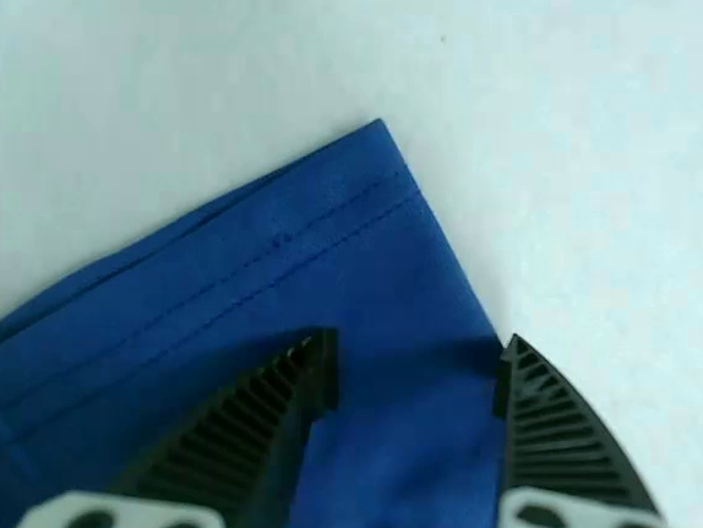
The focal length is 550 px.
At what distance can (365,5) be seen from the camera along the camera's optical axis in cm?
12.6

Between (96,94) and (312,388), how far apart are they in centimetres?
8.0

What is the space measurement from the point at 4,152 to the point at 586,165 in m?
0.132

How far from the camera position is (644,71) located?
0.131 metres

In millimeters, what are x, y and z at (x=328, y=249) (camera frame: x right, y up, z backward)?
(-5, 3, -129)

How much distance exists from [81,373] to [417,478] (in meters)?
0.082

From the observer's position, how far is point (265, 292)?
0.130 m

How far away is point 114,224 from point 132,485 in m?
0.063

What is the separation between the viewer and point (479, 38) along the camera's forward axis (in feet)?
0.420

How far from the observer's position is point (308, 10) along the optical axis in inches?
4.91

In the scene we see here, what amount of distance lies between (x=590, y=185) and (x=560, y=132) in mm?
15

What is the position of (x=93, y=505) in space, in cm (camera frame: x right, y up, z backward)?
(-3.5, -3.3, -7.7)

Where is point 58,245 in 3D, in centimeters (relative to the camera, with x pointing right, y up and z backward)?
(-6.6, 0.4, -12.6)

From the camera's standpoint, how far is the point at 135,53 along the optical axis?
12.4 centimetres

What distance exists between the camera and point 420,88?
0.128 metres

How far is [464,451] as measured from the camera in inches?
5.28

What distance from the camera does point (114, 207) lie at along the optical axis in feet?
0.414

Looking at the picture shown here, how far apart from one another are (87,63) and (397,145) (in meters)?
0.071
